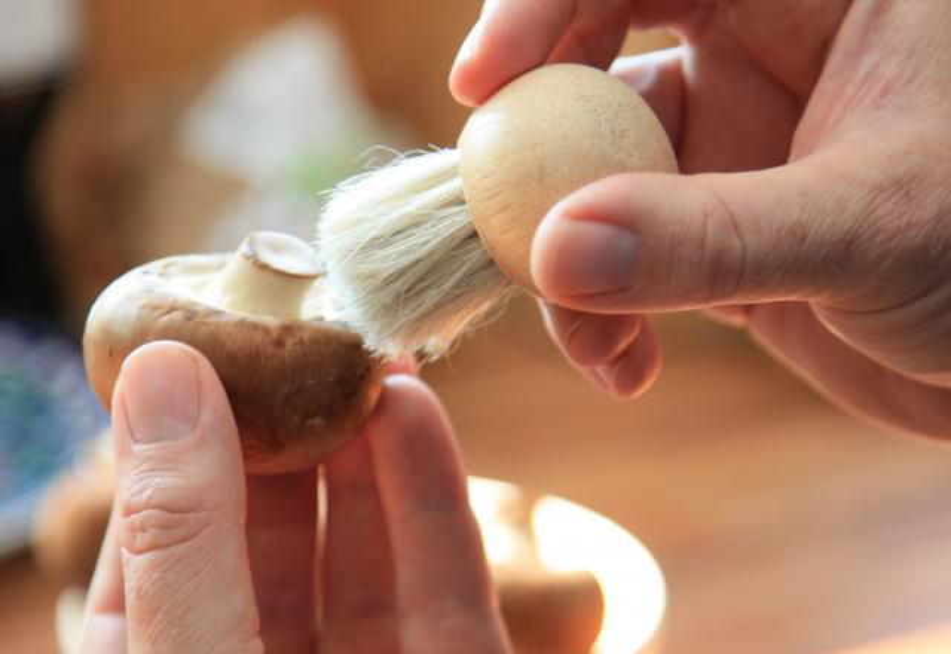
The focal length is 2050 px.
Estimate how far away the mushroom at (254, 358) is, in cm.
35.1
